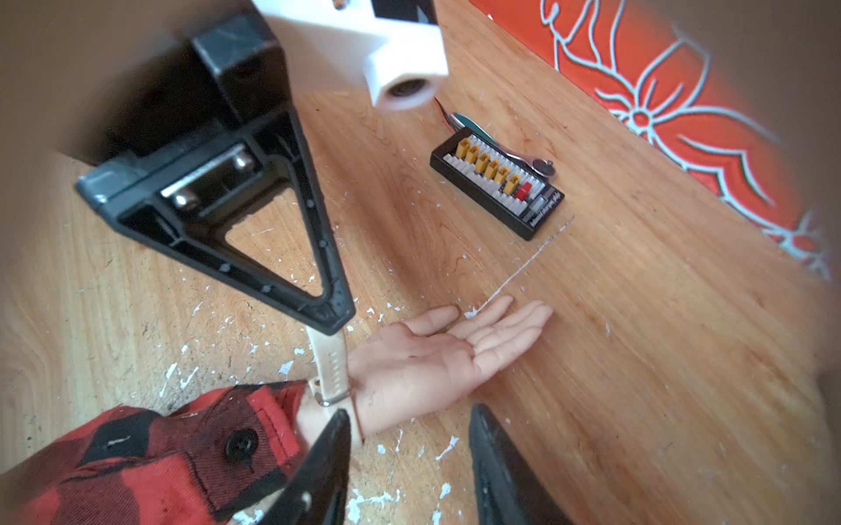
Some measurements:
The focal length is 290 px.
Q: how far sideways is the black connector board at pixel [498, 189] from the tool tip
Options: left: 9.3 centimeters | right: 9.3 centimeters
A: right: 9.3 centimeters
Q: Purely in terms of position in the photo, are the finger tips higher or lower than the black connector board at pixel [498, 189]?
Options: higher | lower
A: lower
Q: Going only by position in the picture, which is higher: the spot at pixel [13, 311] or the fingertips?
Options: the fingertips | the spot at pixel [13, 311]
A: the spot at pixel [13, 311]
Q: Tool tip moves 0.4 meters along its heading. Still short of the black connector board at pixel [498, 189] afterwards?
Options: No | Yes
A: No
